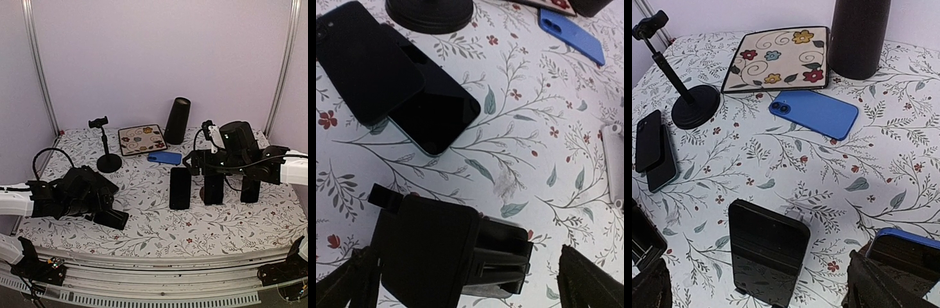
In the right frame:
> Sideways distance, fingertips to the blue-cased phone near (x=913, y=252)?
a) left 115 mm
b) right 115 mm
b
> Forward gap along the approach axis between gripper tips and the blue-cased phone near (x=913, y=252)?
a) 27 mm
b) 51 mm
a
> how far left-right is the blue phone near (x=813, y=112) relative to the hand
a) left 95 mm
b) right 95 mm
b
> fingertips to the blue phone near (x=813, y=112), forward component along the approach axis only?
a) 174 mm
b) 302 mm
b
